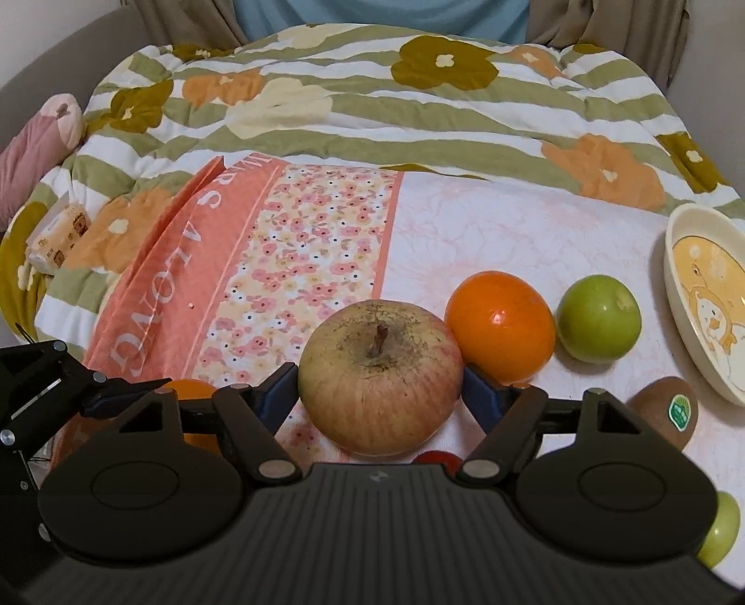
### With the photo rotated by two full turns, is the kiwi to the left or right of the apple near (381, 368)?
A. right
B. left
A

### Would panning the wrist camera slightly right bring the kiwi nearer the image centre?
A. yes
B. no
A

